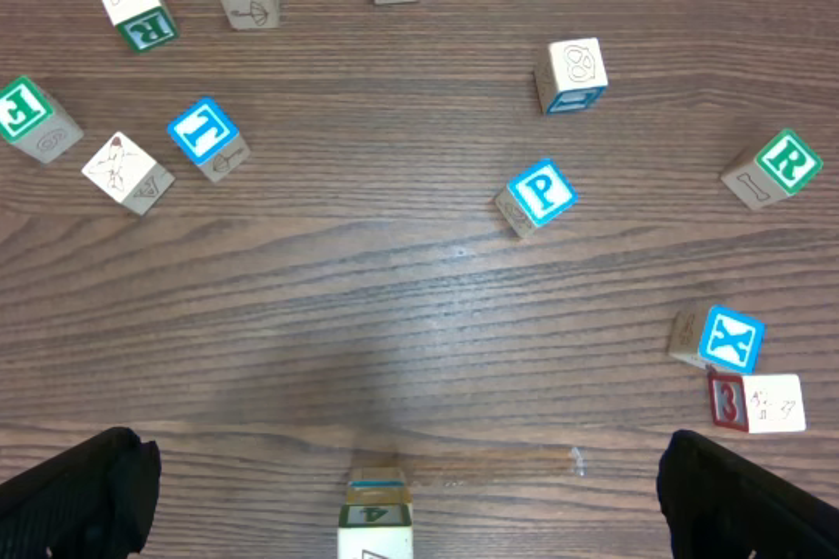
- Give the horizontal offset in the image from the fingertips to the pale wooden cube at (x=125, y=171). Give it in inches. Format: JSON Count right as positive.
- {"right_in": -5.7}
- Give the horizontal offset in the image from the fingertips to the red-and-white cube at (x=755, y=402). Give it in inches. Format: JSON Positive means right.
- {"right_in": 7.6}
- To aim straight at the pale wooden cube at (x=125, y=171), how far up or down in the tool frame should the gripper travel, in inches? Format: JSON Count down as positive.
- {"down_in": -0.2}
